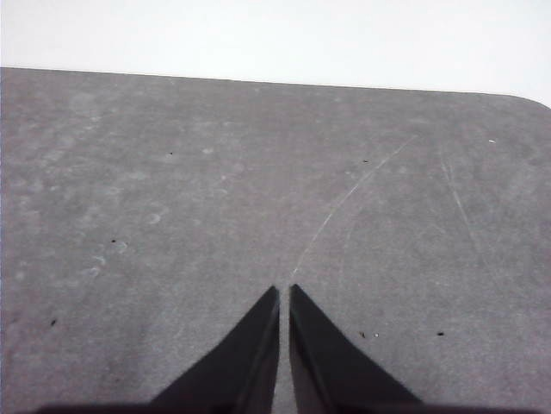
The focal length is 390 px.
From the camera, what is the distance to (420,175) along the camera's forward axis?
442 millimetres

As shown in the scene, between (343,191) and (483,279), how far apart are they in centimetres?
15.1

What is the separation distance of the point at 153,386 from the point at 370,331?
0.452 feet

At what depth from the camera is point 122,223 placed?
1.082ft

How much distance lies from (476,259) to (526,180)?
0.186 m

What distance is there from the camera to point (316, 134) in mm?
515

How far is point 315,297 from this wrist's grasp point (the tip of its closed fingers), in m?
0.162

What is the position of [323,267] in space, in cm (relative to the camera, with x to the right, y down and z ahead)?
(3.2, 4.9, 30.5)

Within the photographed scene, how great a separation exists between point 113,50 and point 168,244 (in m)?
0.470

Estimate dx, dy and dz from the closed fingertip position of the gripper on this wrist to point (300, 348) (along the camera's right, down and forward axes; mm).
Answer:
(3, 4, -31)

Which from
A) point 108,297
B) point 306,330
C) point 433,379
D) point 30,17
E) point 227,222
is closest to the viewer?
point 306,330

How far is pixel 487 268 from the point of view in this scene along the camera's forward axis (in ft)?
1.050

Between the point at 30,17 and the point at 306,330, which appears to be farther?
the point at 30,17

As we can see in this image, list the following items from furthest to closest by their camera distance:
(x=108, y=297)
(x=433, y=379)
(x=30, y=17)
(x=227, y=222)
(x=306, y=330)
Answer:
1. (x=30, y=17)
2. (x=227, y=222)
3. (x=108, y=297)
4. (x=433, y=379)
5. (x=306, y=330)

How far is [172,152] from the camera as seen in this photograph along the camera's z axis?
1.450 feet

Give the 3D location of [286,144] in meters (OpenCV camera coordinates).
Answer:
(0.005, -0.077, 0.483)

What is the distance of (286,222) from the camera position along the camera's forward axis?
13.77 inches

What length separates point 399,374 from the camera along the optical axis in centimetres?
23.4

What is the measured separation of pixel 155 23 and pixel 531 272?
23.97 inches

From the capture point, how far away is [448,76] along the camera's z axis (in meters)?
0.686

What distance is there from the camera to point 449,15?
0.628 meters

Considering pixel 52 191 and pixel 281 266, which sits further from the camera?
pixel 52 191

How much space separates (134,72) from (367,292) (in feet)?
1.852

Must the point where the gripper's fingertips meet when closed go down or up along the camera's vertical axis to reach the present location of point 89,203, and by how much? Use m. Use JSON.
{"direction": "up", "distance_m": 0.032}

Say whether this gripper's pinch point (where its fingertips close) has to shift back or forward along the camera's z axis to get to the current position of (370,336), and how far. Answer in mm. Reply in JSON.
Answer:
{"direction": "forward", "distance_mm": 132}

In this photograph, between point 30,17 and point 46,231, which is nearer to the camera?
point 46,231

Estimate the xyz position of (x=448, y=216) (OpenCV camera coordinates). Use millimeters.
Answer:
(161, 11, 378)
